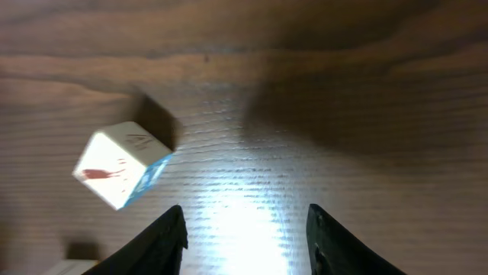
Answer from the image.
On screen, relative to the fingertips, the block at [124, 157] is higher.
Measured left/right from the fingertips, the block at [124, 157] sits 2.2 inches to the left.
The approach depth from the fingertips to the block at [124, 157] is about 1.2 inches.
